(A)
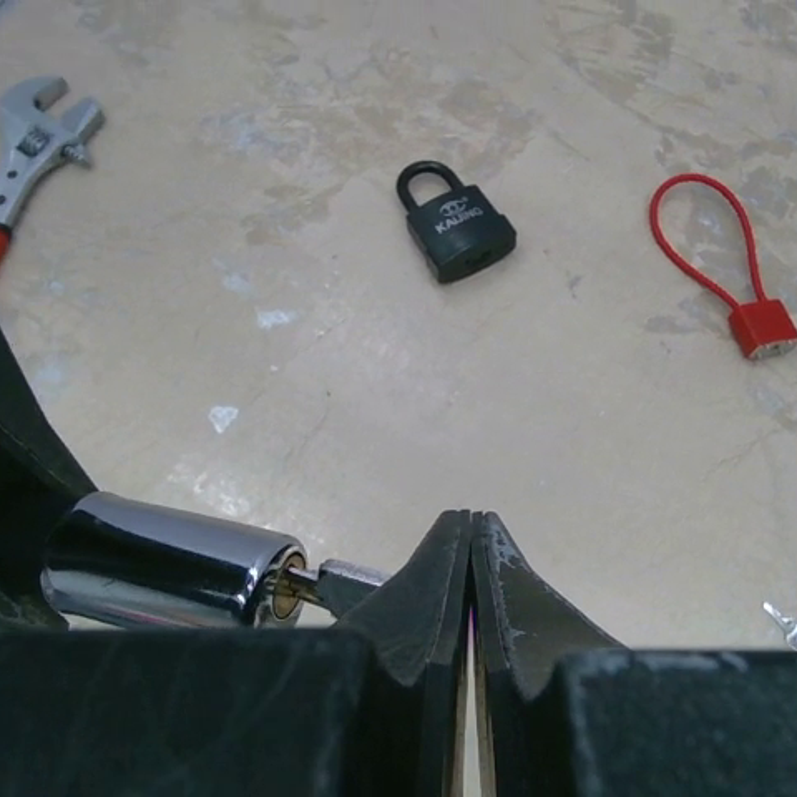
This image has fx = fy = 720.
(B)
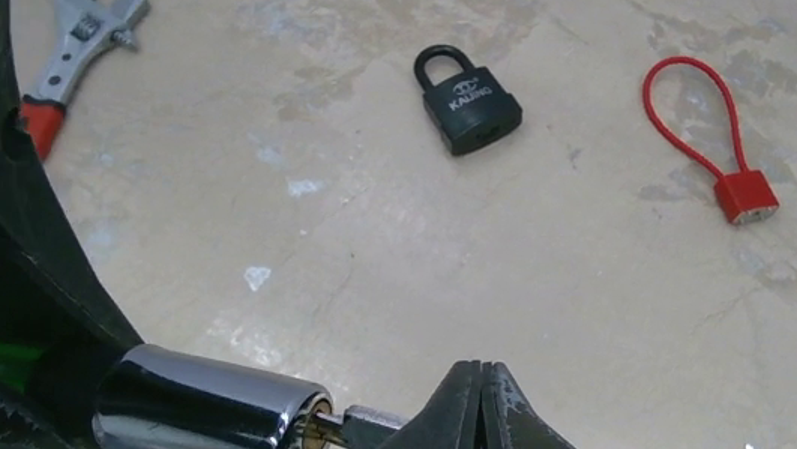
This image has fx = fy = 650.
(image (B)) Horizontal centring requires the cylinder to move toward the right.
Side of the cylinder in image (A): left.
